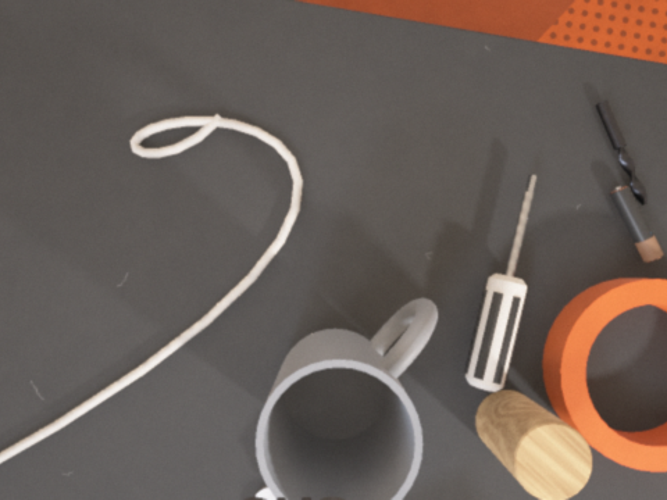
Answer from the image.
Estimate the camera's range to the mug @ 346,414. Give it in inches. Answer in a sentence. The z-distance from the camera to the mug @ 346,414 is 12.0 inches.
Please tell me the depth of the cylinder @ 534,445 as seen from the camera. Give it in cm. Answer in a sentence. The distance between the lens and the cylinder @ 534,445 is 24.6 centimetres.
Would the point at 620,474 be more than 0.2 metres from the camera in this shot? Yes
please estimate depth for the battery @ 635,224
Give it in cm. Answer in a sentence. The battery @ 635,224 sits 30.4 centimetres from the camera.
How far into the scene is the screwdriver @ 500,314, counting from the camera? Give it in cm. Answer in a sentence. Measured from the camera, the screwdriver @ 500,314 is 29.1 centimetres away.
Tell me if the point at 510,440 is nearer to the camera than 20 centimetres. No
